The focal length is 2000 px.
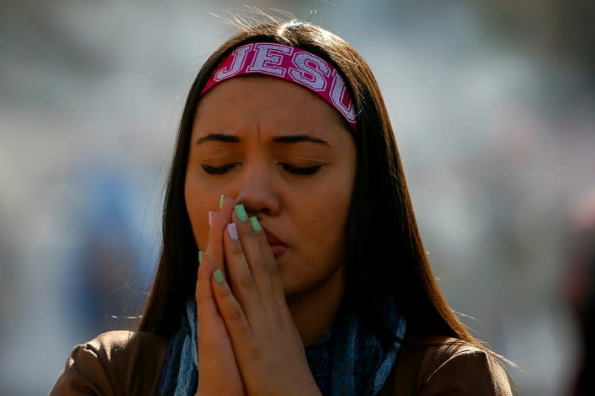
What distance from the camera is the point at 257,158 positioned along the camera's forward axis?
218 inches

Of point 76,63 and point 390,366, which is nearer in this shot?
point 390,366

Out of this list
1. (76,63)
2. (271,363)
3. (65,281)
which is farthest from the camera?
(76,63)

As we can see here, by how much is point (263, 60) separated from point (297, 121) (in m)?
0.33

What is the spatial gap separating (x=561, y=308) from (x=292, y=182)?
1266cm

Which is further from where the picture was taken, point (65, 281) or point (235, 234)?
point (65, 281)

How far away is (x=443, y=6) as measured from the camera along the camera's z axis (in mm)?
22977

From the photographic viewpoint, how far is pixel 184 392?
18.2ft

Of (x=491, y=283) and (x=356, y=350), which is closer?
(x=356, y=350)

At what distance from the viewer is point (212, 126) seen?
226 inches

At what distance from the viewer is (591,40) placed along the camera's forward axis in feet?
80.7

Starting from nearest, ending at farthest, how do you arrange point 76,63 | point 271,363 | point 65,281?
point 271,363 → point 65,281 → point 76,63

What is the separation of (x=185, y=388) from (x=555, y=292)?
44.1 feet

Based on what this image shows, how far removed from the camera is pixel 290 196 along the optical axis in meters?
5.49

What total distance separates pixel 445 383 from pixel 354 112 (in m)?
0.98

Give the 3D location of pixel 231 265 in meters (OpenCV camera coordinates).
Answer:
(-0.18, 0.18, 5.39)

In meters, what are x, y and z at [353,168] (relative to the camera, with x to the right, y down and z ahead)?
(0.16, -0.09, 5.78)

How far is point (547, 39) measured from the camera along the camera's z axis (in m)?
23.9

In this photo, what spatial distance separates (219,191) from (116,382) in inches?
24.9

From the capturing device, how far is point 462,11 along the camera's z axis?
909 inches

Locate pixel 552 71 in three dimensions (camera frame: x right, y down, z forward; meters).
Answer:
(2.93, -1.45, 22.95)

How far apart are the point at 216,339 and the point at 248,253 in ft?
0.86

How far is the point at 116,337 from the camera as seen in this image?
5982 millimetres
